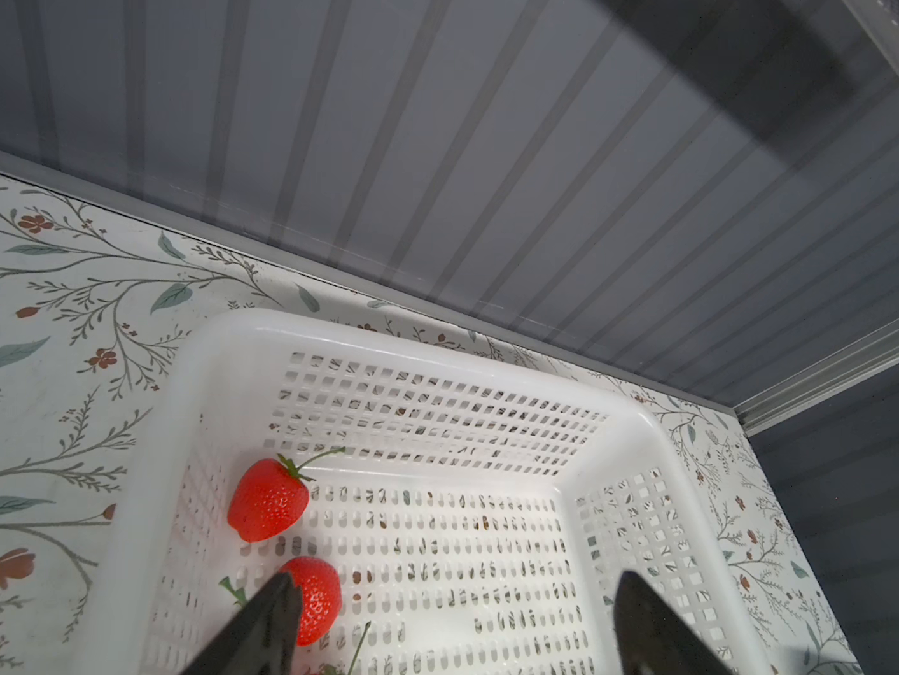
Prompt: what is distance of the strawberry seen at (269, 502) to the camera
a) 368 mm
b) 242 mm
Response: b)

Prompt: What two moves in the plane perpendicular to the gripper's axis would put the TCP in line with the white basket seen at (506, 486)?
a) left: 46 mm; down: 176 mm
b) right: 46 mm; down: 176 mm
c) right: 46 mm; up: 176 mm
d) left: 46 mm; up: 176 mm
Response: b)

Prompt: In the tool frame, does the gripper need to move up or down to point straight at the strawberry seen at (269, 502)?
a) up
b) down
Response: b)

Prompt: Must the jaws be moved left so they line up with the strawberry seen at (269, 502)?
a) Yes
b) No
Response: a)

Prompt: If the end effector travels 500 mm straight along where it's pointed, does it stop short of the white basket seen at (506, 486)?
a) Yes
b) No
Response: b)

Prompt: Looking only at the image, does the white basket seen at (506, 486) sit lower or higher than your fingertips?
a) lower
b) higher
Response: b)

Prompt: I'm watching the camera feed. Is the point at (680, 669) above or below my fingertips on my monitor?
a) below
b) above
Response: a)

